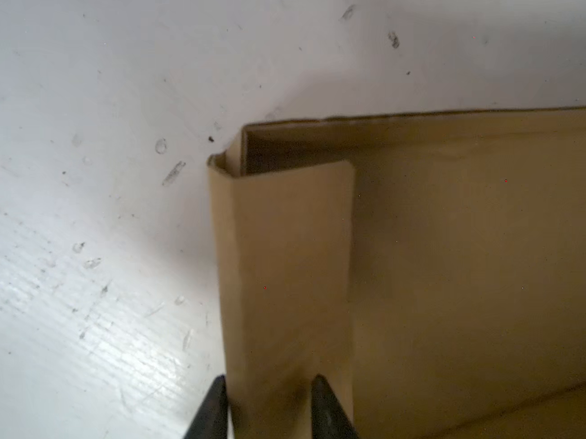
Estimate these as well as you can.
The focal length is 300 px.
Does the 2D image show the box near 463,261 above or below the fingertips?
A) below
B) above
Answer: B
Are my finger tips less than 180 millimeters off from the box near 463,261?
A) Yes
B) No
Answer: A
